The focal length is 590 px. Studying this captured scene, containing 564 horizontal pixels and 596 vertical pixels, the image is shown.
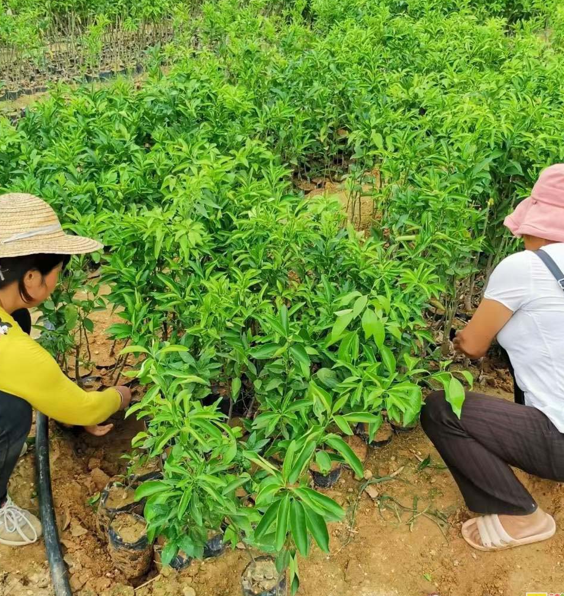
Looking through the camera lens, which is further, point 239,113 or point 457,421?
point 239,113

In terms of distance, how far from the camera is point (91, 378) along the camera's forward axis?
3.34 m

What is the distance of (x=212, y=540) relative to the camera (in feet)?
7.80

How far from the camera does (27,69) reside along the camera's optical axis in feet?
26.0

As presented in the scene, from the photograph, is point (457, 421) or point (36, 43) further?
point (36, 43)

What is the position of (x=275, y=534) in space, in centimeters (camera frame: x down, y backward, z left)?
(69, -172, 2)

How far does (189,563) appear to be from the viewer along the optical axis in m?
2.41

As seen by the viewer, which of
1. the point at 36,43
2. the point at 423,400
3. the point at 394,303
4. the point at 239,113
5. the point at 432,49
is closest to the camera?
the point at 394,303

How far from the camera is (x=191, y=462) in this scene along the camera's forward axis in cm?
184

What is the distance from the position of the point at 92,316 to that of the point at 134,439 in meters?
2.16

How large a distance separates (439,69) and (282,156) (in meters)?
1.53

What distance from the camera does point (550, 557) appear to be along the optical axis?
101 inches

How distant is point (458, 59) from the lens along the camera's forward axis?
15.4 ft

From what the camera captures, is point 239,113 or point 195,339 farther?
point 239,113

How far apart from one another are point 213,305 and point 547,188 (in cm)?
145

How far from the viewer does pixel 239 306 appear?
7.28 feet

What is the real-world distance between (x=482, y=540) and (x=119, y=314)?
1823mm

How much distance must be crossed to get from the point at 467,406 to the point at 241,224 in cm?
125

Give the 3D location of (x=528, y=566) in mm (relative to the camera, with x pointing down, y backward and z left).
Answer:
(1146, -2536, -1053)

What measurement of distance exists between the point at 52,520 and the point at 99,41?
609 cm

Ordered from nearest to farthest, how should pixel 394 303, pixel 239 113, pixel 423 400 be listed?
1. pixel 394 303
2. pixel 423 400
3. pixel 239 113

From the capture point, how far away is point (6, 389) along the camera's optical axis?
90.5 inches

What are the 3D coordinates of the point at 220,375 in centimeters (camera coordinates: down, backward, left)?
(33, -252, 26)
